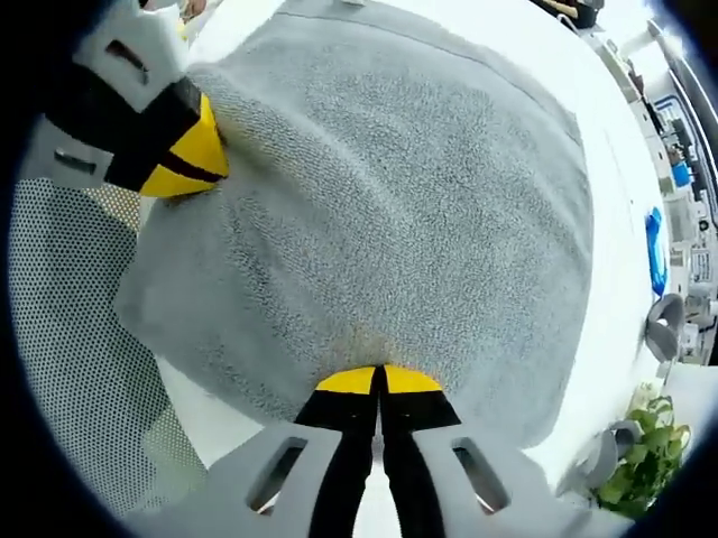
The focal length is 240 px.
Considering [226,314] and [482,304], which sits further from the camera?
[482,304]

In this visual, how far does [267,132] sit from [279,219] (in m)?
0.050

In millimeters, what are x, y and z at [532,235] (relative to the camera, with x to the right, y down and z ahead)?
(112, -18, 138)

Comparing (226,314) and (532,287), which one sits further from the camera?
(532,287)

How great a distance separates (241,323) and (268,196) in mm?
70

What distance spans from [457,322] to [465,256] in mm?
39

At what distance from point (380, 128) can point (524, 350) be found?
178 millimetres

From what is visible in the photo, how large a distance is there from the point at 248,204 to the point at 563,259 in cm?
22.8

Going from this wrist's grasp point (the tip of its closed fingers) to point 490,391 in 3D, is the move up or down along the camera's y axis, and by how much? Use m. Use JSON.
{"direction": "down", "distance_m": 0.035}

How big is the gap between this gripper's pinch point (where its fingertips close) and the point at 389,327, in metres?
0.021

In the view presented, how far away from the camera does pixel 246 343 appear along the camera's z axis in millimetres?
110

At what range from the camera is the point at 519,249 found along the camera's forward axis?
136mm

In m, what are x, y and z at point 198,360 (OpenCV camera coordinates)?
(-0.105, 0.060, 0.105)

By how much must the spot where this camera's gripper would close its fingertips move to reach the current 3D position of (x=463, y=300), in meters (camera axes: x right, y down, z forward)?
(0.042, -0.032, 0.001)

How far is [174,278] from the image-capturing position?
106 mm

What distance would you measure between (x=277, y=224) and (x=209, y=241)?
0.142 feet

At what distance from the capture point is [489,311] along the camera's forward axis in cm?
13.2

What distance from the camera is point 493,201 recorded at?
0.439 feet

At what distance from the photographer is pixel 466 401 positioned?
12.8 centimetres

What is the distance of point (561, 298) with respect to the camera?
14.6 cm

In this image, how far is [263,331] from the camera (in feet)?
0.367

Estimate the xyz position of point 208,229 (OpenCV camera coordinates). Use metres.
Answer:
(-0.092, -0.018, 0.109)

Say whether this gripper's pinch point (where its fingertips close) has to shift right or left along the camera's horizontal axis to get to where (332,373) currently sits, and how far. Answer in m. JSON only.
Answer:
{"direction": "left", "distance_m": 0.032}

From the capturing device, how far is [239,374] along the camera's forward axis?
4.25 inches
